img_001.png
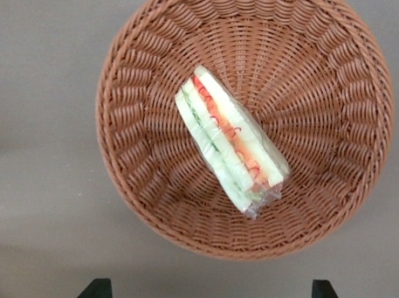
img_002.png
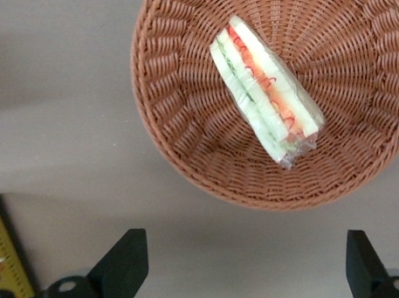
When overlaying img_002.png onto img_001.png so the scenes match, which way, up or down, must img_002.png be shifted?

down

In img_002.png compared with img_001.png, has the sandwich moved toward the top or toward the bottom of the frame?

toward the top

